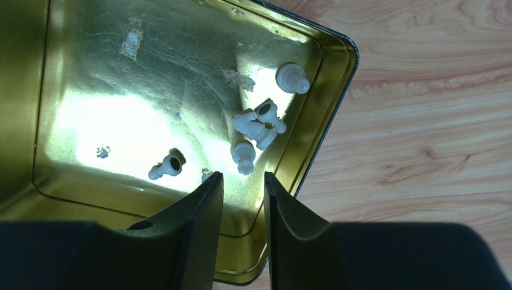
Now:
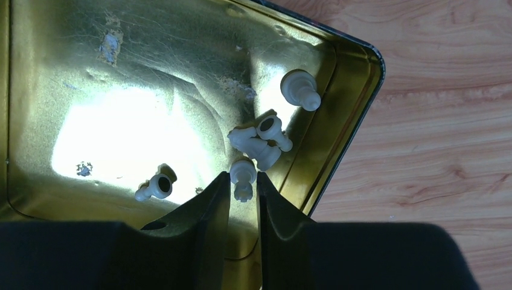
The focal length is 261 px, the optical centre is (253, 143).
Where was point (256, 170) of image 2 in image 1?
[256, 150]
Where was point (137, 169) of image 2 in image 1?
[151, 151]
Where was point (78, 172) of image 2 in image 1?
[98, 154]
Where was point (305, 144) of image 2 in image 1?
[297, 127]
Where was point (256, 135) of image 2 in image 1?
[256, 119]
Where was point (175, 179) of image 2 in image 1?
[184, 161]
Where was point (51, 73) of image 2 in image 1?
[79, 65]
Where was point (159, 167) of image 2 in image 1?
[170, 150]
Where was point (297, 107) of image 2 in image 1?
[290, 96]
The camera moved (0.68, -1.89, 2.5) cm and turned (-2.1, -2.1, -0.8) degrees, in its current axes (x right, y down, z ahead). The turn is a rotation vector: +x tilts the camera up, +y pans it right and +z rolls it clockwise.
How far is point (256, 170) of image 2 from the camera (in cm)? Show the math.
Same point in image 1: (256, 150)
Lens distortion: small
Corrected for the turn = (256, 150) rotated by (2.1, 2.1, 0.8) degrees = (266, 141)
Parallax in y = 141 - 170 = -29 px
Pixels from centre = 141 - 143 = -2 px
Depth = (focal length × move down - pixels from centre × move ahead) / parallax = (261 × (-1.89) - (-2) × 2.5) / (-29) = (-493.29 - (-5)) / (-29) = -488.29 / (-29) = 16.8 cm
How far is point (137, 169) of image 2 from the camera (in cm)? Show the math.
Same point in image 1: (151, 151)
Lens distortion: small
Corrected for the turn = (151, 151) rotated by (2.1, 2.1, 0.8) degrees = (162, 140)
Parallax in y = 140 - 169 = -29 px
Pixels from centre = 140 - 143 = -3 px
Depth = (focal length × move down - pixels from centre × move ahead) / parallax = (261 × (-1.89) - (-3) × 2.5) / (-29) = (-493.29 - (-7.5)) / (-29) = -485.79 / (-29) = 16.8 cm
